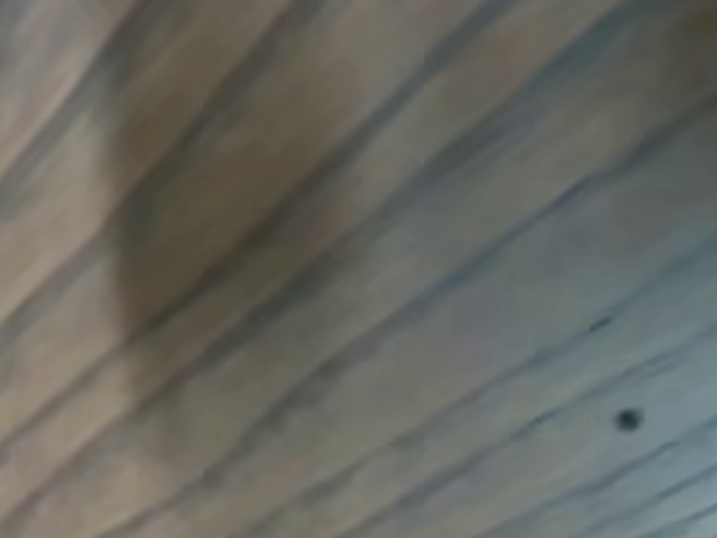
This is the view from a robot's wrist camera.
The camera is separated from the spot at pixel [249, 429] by 14 cm.
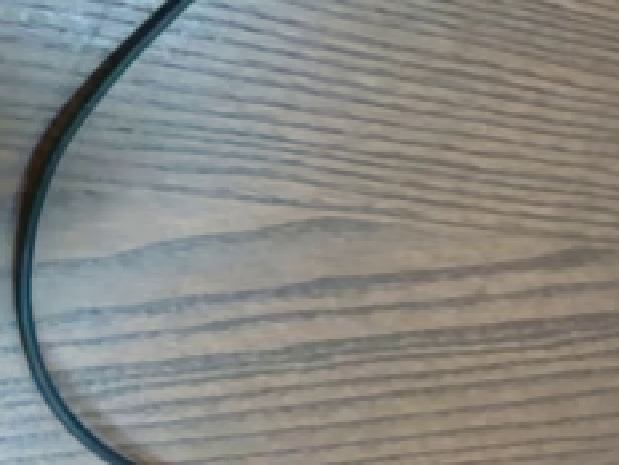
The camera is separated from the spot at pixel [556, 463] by 33 cm.
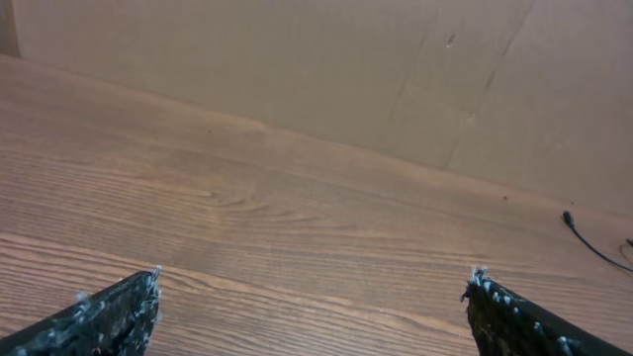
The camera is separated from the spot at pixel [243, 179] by 43 cm.
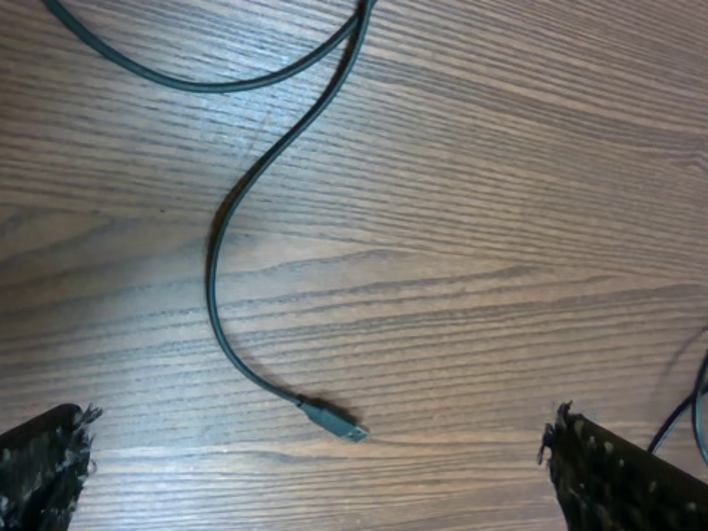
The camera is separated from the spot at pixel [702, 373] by 41 cm.
